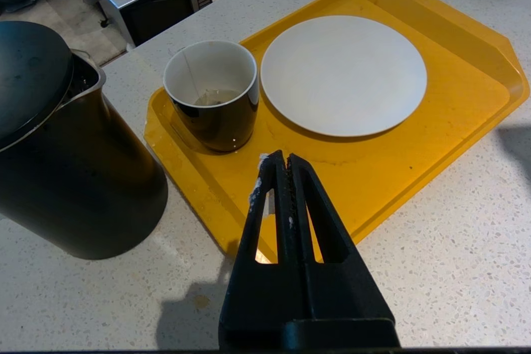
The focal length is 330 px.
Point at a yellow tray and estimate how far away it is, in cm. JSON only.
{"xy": [374, 168], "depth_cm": 36.0}
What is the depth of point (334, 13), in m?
0.484
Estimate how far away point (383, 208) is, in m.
0.336
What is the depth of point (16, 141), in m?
0.188
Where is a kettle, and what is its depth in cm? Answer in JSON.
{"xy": [41, 156], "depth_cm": 20.5}
